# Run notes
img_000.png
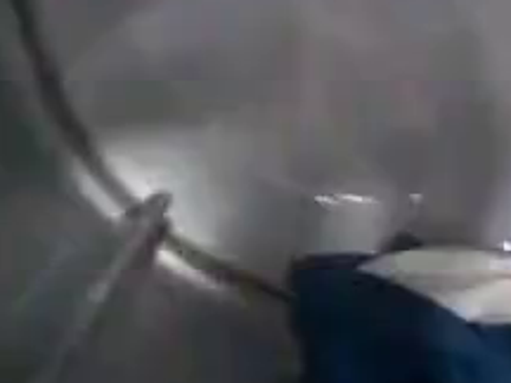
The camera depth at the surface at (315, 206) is 67.2 centimetres.
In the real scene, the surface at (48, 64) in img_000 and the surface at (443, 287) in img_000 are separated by 34.1 centimetres, point to point.
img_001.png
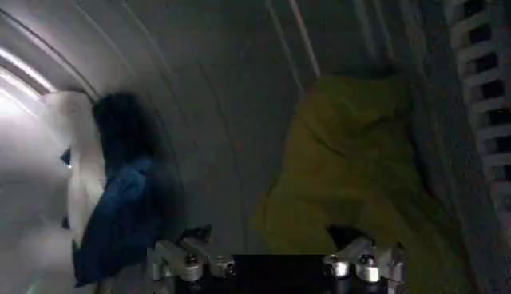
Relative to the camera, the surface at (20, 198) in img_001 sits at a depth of 39.6 centimetres.
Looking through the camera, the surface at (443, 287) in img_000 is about 54.6 centimetres away.
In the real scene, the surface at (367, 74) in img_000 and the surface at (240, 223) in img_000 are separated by 16.4 centimetres, point to point.
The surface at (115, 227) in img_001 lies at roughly 35.8 centimetres from the camera.
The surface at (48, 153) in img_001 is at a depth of 40.7 centimetres.
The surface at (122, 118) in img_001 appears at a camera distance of 36.9 centimetres.
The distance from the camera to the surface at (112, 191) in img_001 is 35.4 centimetres.
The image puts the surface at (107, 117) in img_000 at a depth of 64.3 centimetres.
